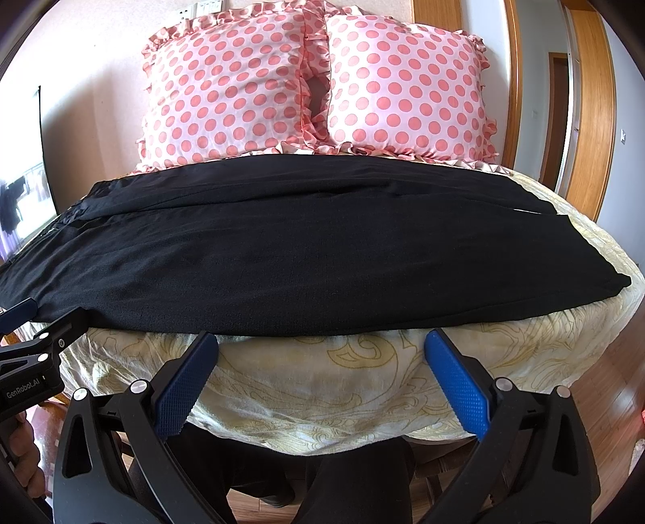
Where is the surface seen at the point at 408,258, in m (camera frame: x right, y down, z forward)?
(0.057, -0.003, 0.156)

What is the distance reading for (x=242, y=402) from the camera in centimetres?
10.6

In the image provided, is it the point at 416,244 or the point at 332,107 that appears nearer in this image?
the point at 416,244

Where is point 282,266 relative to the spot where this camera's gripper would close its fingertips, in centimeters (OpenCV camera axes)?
(-2.6, -3.4, 2.8)

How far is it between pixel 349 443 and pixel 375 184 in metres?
0.243

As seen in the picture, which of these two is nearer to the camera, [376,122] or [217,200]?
[217,200]

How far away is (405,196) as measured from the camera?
0.247m

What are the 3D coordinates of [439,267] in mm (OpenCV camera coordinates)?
(74, 4, 146)

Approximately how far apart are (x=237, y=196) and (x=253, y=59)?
1.365ft

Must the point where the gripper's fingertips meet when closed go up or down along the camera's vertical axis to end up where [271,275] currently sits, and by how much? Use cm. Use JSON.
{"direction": "up", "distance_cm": 2.9}

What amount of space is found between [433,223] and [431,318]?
109mm

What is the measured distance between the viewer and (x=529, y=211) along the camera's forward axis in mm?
245

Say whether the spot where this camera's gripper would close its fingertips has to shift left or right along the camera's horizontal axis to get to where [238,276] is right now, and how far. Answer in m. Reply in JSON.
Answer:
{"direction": "left", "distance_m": 0.053}

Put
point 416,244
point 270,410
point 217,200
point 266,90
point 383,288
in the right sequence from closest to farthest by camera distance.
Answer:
point 270,410, point 383,288, point 416,244, point 217,200, point 266,90

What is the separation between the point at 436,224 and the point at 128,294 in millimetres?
243

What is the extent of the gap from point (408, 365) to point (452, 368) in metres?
0.026

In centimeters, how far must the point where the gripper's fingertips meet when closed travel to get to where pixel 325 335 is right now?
1.6

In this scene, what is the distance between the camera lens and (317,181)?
9.99 inches

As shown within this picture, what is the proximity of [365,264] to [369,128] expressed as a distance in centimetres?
40.7

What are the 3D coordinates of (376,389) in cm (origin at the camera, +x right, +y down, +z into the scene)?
(2.5, 5.9, 10.2)

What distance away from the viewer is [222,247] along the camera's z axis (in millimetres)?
177

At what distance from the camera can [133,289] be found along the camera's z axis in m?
0.136

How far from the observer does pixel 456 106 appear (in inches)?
15.68

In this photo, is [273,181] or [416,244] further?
[273,181]

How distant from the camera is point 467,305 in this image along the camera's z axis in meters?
0.118

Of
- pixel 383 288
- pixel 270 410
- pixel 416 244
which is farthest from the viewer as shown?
pixel 416 244

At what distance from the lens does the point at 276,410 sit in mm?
106
